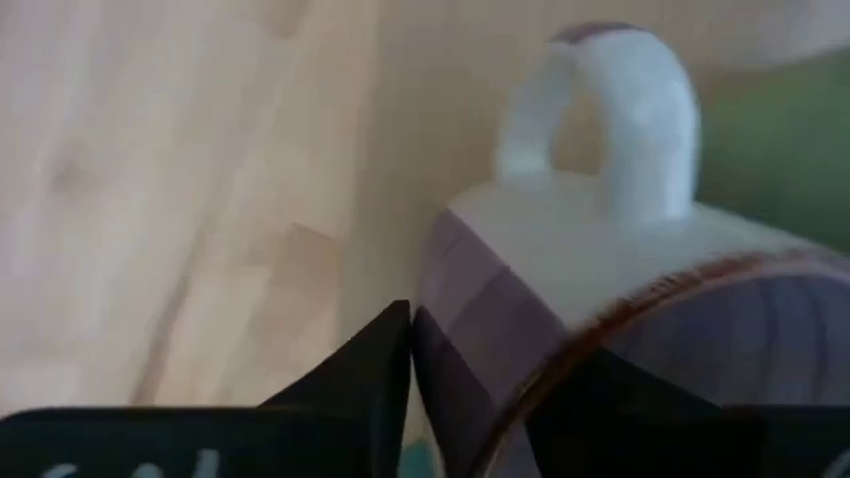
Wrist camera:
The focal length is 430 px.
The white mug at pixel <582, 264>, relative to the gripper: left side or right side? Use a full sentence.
Horizontally, the white mug at pixel <582, 264> is offset from the gripper to the right.
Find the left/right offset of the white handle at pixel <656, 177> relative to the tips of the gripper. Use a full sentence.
The lateral move that lines the hand up with the white handle at pixel <656, 177> is 36 millimetres right.
